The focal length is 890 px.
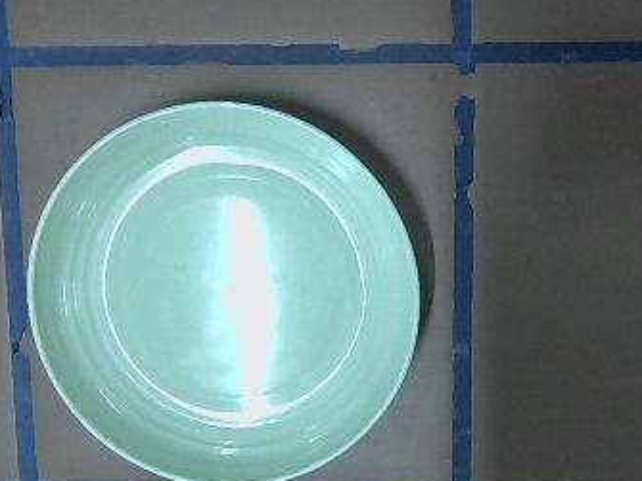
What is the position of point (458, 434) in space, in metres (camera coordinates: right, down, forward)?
(0.076, 0.107, 0.486)

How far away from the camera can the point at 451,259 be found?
1.539ft

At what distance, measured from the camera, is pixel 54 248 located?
0.486 m

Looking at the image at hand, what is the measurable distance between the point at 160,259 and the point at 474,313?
17.1 centimetres

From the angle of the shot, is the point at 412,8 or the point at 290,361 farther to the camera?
the point at 290,361

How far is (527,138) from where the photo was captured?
452 millimetres

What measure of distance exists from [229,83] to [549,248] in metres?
0.189

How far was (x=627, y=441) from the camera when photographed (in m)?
0.475

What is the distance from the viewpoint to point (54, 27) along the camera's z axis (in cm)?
47.4

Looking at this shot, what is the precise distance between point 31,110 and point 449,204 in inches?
8.94

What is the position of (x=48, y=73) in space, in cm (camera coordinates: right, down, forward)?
(-14.3, -8.8, 47.9)

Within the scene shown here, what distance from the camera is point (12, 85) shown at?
483 millimetres

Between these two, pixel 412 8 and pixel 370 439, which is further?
pixel 370 439

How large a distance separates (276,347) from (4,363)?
0.504ft

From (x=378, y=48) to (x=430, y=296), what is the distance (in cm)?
13.4

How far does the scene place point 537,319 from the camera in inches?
18.46

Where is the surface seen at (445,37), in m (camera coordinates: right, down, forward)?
(0.064, -0.104, 0.448)

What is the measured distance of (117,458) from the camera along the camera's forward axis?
0.514m

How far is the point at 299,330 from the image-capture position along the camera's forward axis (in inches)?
19.05

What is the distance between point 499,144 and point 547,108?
3.1 cm

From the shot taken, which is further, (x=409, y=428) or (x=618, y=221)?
(x=409, y=428)
